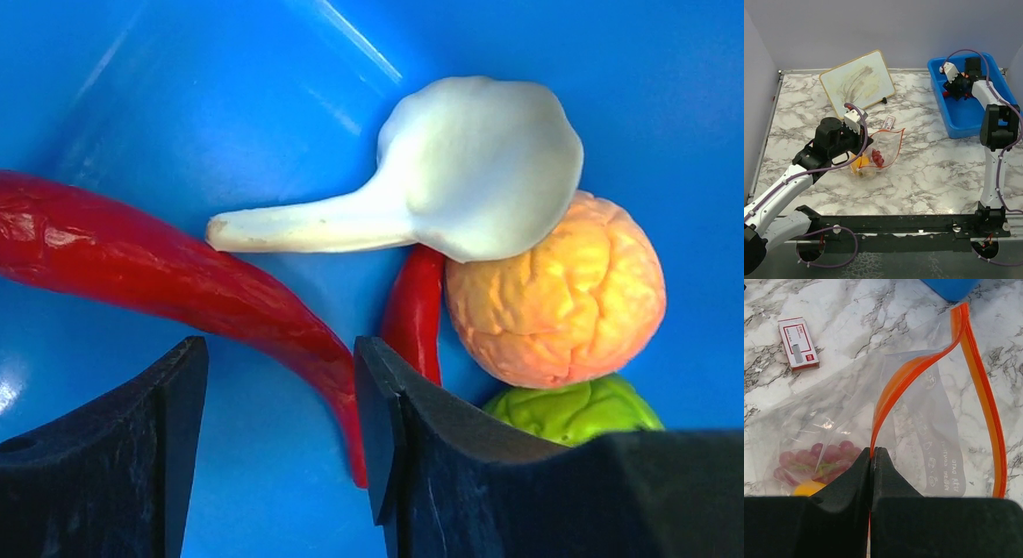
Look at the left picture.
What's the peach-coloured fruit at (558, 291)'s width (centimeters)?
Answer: Around 4.3 cm, I'd say.
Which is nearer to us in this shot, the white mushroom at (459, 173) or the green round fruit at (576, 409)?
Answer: The white mushroom.
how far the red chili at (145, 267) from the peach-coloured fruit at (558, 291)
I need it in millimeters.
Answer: 114 mm or so.
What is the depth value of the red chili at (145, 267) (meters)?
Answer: The camera is 0.128 m from the red chili at (145, 267).
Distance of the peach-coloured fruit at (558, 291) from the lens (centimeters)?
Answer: 14.2 cm, roughly.
